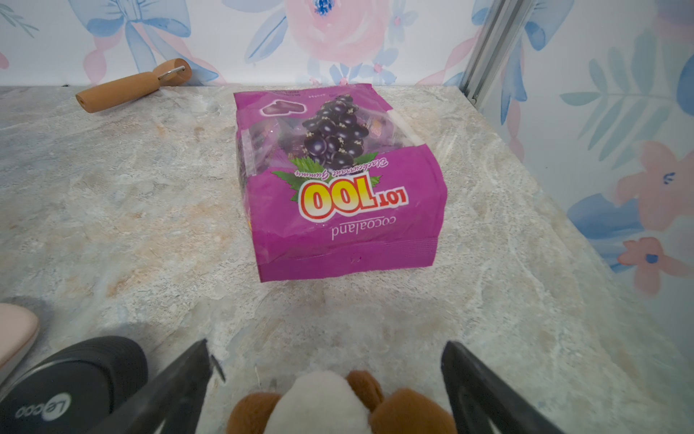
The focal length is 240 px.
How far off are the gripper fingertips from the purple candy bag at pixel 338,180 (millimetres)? 98 mm away.
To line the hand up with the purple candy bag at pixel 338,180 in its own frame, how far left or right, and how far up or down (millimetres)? The sideways and vertical offset from the gripper's axis to the purple candy bag at pixel 338,180 is 3 mm to the right and 36 mm up.
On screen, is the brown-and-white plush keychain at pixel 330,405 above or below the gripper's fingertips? In the frame, the brown-and-white plush keychain at pixel 330,405 is below the gripper's fingertips.
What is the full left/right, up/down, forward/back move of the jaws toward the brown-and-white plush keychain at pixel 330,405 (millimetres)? It's 1 mm to the left, 36 mm down and 2 mm forward.
